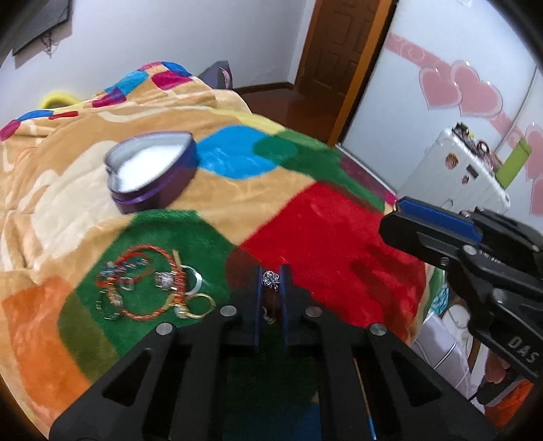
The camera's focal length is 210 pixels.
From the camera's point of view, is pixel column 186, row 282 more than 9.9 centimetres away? Yes
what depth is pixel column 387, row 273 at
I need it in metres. 0.154
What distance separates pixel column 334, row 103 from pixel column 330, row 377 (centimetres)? 198.0
